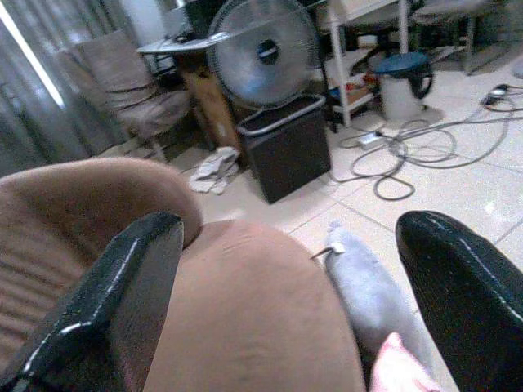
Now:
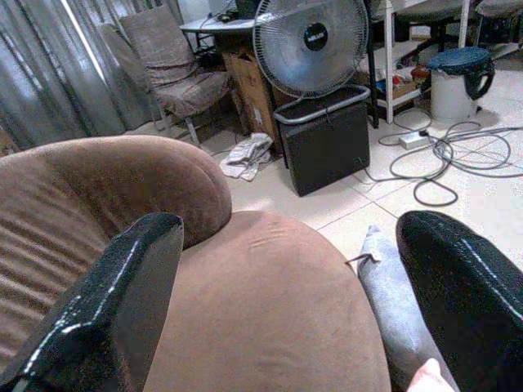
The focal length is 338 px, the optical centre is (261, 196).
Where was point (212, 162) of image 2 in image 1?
[181, 179]
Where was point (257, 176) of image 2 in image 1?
[226, 189]
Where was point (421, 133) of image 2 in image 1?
[376, 134]
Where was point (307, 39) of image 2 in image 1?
[260, 55]
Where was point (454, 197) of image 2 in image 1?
[411, 190]
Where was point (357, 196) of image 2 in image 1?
[323, 198]
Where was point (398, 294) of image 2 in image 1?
[360, 280]
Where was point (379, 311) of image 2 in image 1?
[345, 297]
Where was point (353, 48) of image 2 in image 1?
[304, 60]
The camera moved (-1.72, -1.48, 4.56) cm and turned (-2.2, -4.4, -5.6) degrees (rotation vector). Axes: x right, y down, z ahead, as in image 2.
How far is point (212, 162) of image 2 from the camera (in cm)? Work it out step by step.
In image 1: (181, 179)
Lens distortion: small
With the camera's turn undone = (181, 179) rotated by (2.2, 4.4, 5.6) degrees = (210, 160)
Parallax in x = 210 − 212 = -2 px, too small to triangulate
Estimated depth ≈ 83.0 cm
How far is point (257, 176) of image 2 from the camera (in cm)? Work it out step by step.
In image 1: (226, 189)
Lens distortion: small
With the camera's turn undone = (226, 189) rotated by (2.2, 4.4, 5.6) degrees = (253, 174)
Parallax in x = 253 − 257 = -4 px, too small to triangulate
Estimated depth ≈ 172.9 cm
